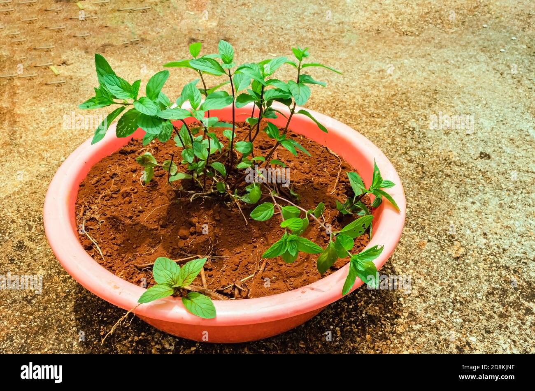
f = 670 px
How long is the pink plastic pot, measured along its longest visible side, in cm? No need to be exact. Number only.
38
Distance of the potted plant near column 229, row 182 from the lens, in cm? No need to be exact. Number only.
82
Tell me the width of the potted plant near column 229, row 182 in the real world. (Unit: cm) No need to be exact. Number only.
40
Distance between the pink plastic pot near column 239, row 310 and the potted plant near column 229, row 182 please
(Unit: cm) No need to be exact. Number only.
19
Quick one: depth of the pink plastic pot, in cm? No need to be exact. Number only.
68
